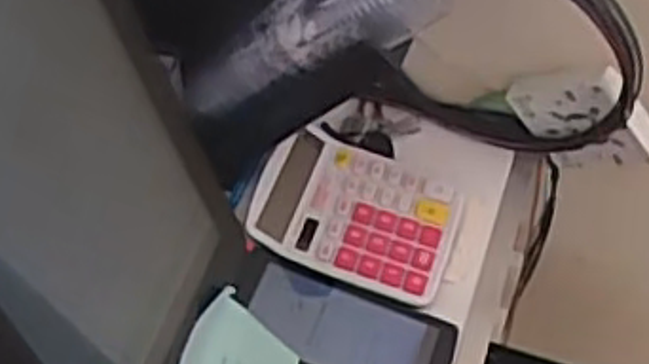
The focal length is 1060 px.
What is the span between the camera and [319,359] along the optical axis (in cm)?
69.6

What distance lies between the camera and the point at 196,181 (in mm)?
511

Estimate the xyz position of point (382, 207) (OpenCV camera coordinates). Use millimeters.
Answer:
(42, 19, 794)

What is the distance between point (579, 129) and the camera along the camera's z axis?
804 mm

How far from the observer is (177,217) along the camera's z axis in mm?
503

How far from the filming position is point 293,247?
75.8 centimetres

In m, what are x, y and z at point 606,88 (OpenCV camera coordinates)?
(0.198, -0.067, 0.763)

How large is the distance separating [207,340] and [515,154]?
0.400m

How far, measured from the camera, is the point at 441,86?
2.878 ft

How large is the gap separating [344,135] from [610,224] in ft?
0.825

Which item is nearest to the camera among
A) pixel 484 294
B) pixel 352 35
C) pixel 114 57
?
pixel 114 57

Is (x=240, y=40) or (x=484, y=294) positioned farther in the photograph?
(x=484, y=294)

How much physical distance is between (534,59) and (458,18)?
0.065 m

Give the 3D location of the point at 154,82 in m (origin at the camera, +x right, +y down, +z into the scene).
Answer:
(-0.077, -0.045, 0.476)

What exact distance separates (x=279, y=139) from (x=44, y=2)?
1.150 feet

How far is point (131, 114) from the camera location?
1.551ft

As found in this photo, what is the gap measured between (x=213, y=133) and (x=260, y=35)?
0.097 meters

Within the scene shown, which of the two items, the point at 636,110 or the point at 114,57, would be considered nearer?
the point at 114,57

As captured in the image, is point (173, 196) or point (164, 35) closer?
point (173, 196)

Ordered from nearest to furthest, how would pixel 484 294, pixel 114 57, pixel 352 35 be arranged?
1. pixel 114 57
2. pixel 352 35
3. pixel 484 294

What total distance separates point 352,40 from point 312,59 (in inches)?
1.33

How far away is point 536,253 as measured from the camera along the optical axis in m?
0.947

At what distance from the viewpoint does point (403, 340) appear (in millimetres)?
722
